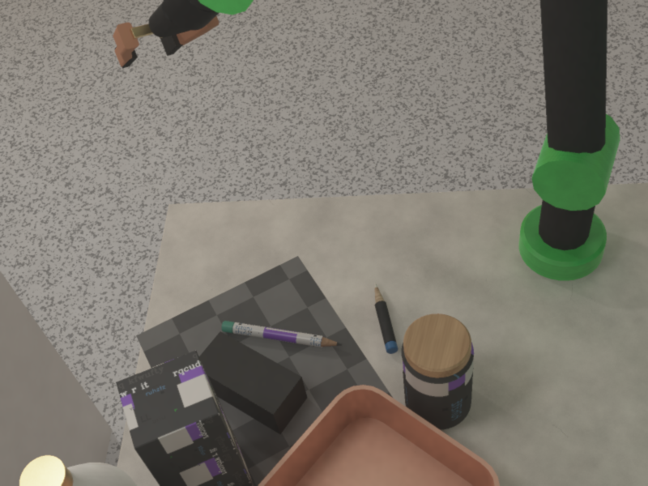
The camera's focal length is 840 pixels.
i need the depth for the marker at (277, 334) approximately 95.4 cm
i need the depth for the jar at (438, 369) approximately 77.9 cm
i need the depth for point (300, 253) approximately 103.8 cm
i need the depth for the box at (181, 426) approximately 69.2 cm
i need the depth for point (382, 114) approximately 216.5 cm
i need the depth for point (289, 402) approximately 87.8 cm
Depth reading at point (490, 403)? approximately 88.6 cm
